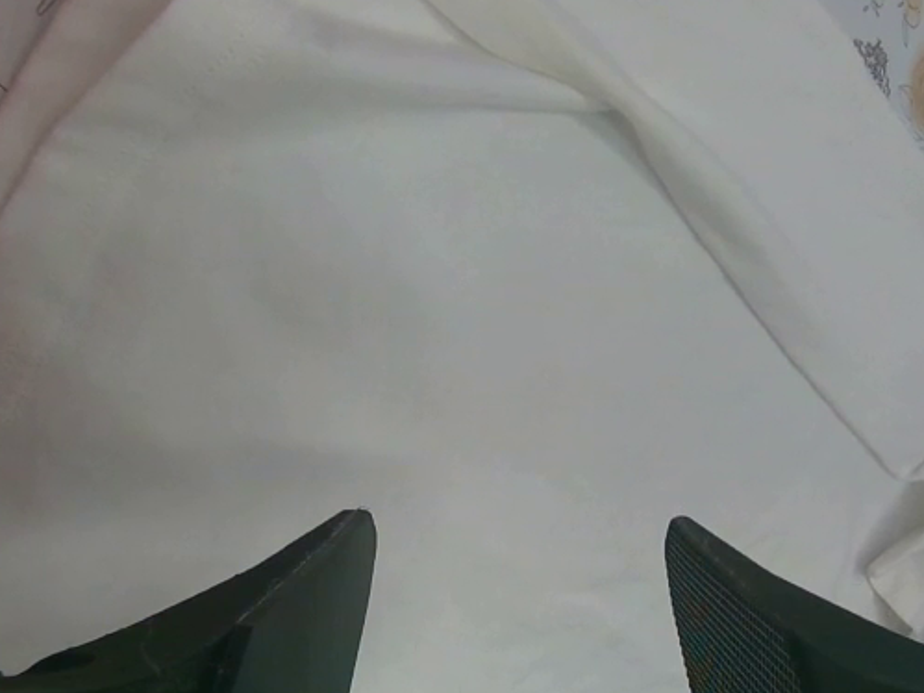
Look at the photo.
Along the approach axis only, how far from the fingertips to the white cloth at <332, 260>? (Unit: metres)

0.090

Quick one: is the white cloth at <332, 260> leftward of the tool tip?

yes

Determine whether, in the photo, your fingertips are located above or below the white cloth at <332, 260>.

below

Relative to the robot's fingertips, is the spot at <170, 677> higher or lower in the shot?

lower

